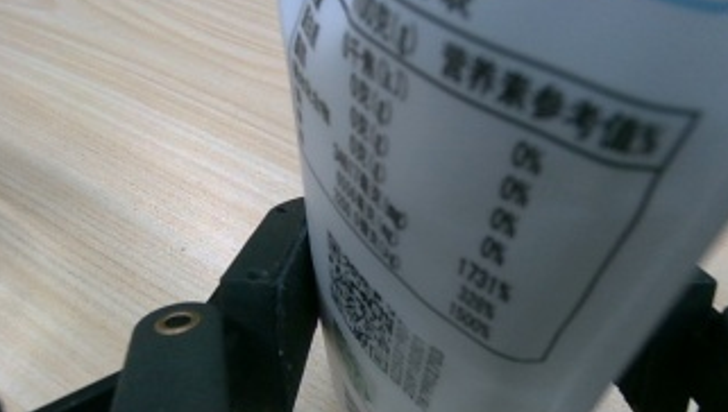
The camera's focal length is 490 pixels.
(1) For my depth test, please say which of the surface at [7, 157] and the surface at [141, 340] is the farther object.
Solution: That would be the surface at [7, 157].
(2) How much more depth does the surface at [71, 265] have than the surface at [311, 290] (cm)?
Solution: The surface at [71, 265] is 6.8 centimetres farther back.
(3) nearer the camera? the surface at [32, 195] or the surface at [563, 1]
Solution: It's the surface at [563, 1].
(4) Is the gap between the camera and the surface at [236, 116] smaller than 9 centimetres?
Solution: nope
